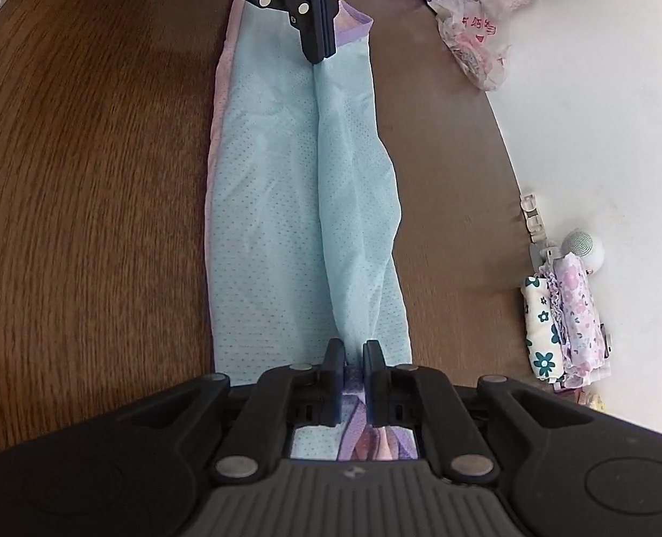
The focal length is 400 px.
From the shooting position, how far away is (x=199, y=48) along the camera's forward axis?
18.9 cm

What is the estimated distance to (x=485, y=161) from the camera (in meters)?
0.566

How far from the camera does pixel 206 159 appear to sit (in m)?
0.178

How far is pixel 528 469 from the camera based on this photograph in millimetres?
51

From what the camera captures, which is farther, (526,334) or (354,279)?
(526,334)

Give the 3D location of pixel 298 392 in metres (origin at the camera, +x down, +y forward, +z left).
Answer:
(0.030, 0.095, 0.008)

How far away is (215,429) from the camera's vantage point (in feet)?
0.250

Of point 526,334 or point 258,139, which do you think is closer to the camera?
point 258,139

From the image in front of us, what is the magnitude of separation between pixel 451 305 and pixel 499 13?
0.761 metres

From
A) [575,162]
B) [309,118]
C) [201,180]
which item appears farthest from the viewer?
[575,162]

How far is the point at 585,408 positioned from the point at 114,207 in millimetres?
161

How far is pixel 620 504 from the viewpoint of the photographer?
0.038 m

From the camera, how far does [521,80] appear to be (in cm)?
76.1

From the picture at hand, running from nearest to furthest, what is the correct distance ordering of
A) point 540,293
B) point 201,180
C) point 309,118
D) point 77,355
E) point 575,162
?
point 77,355 < point 201,180 < point 309,118 < point 540,293 < point 575,162

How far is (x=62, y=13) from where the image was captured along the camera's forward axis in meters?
0.126

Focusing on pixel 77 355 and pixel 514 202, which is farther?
pixel 514 202

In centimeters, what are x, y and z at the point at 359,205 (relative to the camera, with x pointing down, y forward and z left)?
(-3.5, 22.3, -1.6)

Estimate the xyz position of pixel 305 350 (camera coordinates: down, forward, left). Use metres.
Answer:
(0.033, 0.162, 0.011)

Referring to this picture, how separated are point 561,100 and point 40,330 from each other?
2.980 ft

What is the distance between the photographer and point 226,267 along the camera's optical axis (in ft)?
0.516

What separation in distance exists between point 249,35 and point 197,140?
3.39 inches

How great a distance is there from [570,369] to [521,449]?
1.580ft

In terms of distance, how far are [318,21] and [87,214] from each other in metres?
0.169
